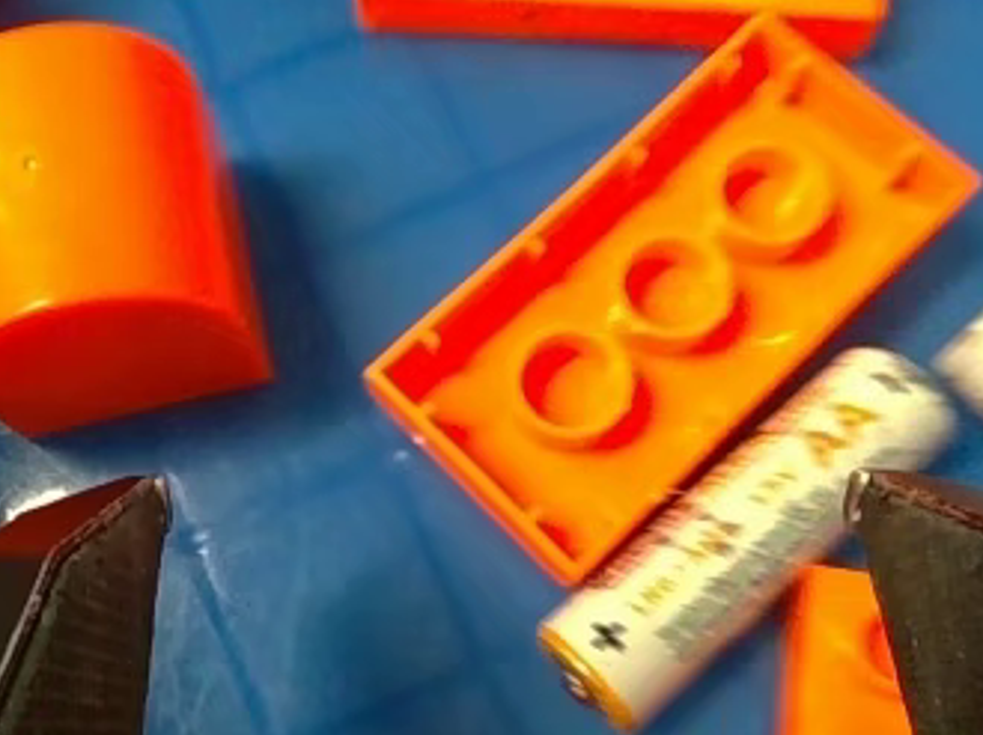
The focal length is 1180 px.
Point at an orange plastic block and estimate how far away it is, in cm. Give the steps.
Location: (594, 364)
Edge pixels: (466, 485), (864, 88)
Apparent span = sqrt((864 - 466)^2 + (485 - 88)^2) = 562 px
Actual span ≈ 6.3 cm
Depth = focal length * actual span / apparent span = 1180 * 6.3 / 562 = 13.2 cm
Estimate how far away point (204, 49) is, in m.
0.149
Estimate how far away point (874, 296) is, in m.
0.133
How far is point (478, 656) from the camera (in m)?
0.123
